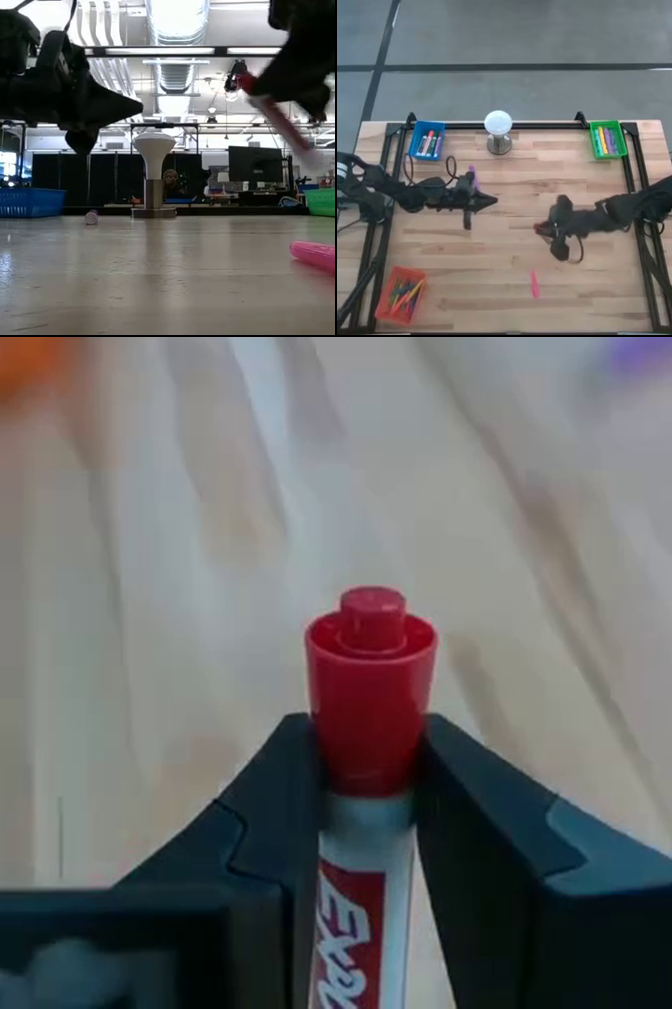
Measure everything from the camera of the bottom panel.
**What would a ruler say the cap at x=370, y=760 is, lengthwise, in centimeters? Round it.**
3 cm

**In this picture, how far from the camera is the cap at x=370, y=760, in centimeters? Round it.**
9 cm

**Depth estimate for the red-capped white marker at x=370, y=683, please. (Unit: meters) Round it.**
0.09 m

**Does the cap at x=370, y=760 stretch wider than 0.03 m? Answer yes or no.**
no

